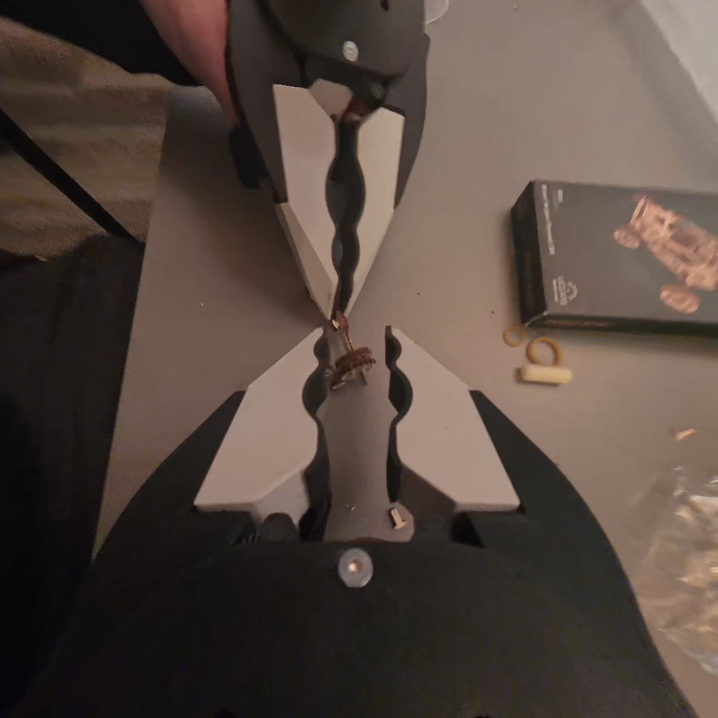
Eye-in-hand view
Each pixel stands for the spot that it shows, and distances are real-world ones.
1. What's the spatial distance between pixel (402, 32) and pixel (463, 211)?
4.2 inches.
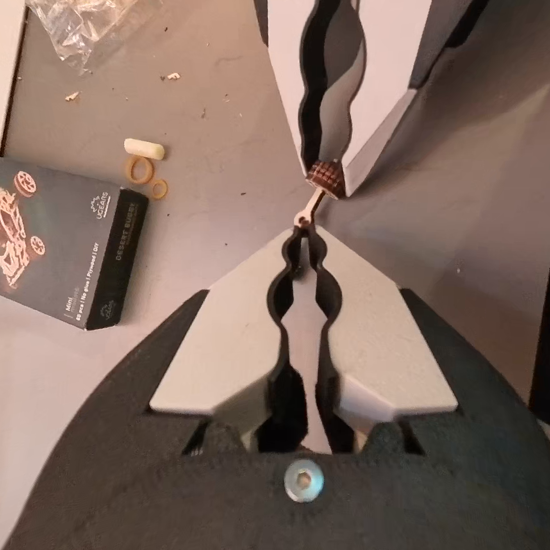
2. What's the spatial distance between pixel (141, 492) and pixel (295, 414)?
5.7 inches.
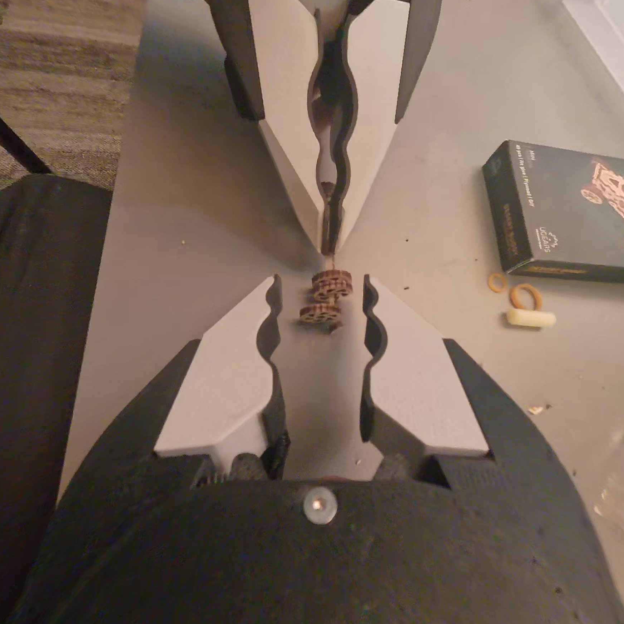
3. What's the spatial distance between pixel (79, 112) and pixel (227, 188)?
47.8 inches.
